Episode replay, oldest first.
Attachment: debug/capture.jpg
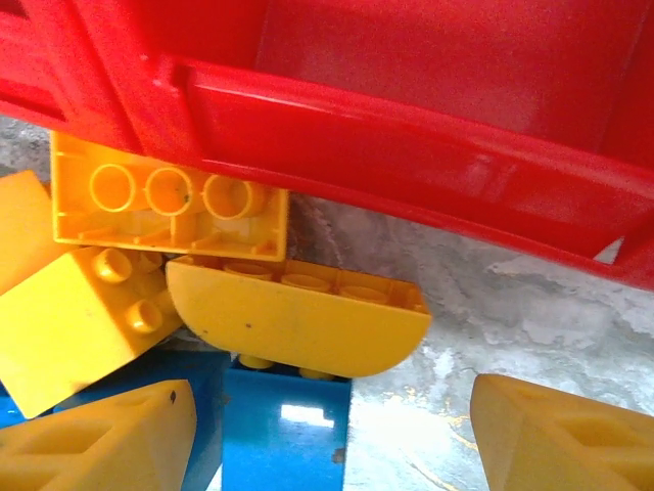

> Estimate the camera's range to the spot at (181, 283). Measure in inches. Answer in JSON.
{"result_in": 3.7}
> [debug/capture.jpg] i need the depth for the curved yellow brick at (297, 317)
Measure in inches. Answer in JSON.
{"result_in": 3.7}
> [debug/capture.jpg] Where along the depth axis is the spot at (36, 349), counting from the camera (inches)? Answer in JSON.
{"result_in": 4.0}
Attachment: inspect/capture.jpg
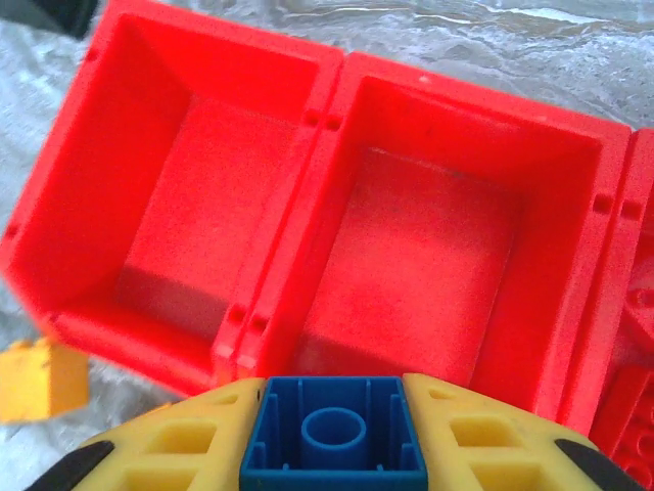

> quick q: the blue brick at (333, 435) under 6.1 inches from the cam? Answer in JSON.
{"result": true}
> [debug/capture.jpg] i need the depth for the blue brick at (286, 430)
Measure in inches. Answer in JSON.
{"result_in": 3.8}
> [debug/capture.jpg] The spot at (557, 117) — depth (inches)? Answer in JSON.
{"result_in": 4.2}
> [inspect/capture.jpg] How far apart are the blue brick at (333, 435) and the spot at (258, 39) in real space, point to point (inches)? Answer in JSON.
{"result_in": 6.5}
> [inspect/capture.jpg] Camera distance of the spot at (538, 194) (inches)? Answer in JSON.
{"result_in": 8.3}
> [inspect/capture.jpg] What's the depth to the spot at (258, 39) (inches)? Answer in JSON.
{"result_in": 7.0}
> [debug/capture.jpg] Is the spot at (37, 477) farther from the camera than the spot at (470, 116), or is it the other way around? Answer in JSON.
{"result": "spot at (470, 116)"}
